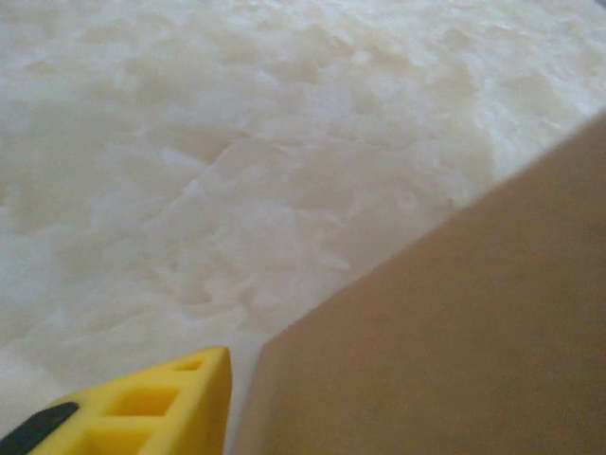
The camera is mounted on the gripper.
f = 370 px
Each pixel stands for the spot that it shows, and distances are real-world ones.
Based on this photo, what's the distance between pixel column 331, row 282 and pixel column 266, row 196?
0.057 m
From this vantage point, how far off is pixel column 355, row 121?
Its depth is about 0.239 m.
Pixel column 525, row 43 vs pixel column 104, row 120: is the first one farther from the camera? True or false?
true
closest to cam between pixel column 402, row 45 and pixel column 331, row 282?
Pixel column 331, row 282.
